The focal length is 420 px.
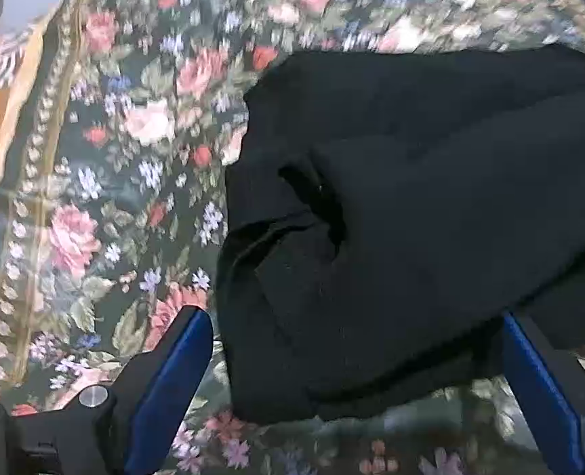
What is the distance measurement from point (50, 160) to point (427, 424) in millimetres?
363

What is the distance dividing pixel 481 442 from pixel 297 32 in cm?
37.6

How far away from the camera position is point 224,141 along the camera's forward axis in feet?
0.932

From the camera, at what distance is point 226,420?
0.167 m

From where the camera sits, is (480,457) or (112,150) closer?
(480,457)

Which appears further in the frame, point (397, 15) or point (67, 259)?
point (397, 15)

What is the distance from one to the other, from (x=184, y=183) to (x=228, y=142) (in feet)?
0.158

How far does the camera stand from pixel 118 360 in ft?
0.814

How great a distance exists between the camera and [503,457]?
0.399ft

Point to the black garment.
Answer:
(461, 205)

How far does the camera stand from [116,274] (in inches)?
12.36

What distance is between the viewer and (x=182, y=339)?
0.314ft

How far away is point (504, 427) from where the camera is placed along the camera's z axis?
127mm

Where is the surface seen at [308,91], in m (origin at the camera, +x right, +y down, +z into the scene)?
(0.008, -0.083, 0.228)

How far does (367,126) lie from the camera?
0.202 metres

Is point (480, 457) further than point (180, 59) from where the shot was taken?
No

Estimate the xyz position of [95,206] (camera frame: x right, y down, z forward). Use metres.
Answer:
(-0.172, -0.023, 0.331)

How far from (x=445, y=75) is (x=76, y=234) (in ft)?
0.988
